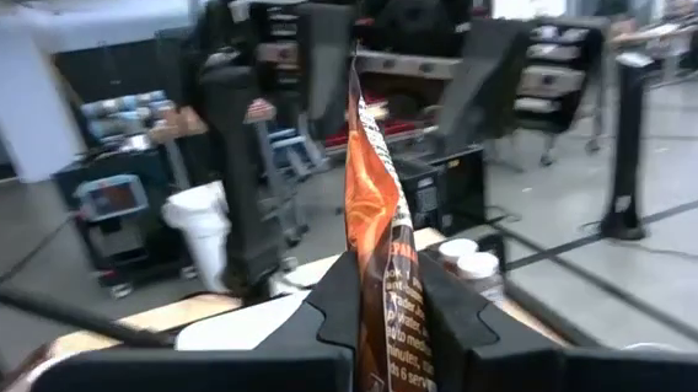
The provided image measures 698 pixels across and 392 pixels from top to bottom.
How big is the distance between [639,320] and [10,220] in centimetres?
570.2

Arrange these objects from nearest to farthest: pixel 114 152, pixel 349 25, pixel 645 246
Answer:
pixel 349 25
pixel 645 246
pixel 114 152

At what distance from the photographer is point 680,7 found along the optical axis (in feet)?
15.06

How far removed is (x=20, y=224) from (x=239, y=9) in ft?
16.98

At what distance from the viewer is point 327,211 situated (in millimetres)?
3267

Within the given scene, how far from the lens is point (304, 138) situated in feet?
9.91

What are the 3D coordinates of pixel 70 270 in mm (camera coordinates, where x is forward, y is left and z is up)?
(2987, 2121, -571)

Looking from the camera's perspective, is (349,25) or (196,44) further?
(196,44)

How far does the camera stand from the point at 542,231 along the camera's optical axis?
2464 mm

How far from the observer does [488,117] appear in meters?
0.20

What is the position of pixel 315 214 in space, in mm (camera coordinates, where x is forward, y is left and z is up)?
(3254, 277, -151)

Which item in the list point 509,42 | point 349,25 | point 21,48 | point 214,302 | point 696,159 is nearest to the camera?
point 509,42

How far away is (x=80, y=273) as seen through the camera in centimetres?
290.7

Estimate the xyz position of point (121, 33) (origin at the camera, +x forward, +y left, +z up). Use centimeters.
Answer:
(444.2, 256.7, 182.6)

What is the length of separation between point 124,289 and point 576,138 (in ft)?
14.04

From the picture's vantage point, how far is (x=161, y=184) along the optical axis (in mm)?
2462

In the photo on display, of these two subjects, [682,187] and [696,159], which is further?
[696,159]

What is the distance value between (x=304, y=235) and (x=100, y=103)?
1.51 meters

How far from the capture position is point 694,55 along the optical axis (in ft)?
15.57

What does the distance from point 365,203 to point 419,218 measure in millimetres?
2270

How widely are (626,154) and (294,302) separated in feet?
7.46

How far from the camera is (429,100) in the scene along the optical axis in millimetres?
227

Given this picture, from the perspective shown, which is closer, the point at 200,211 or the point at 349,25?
the point at 349,25
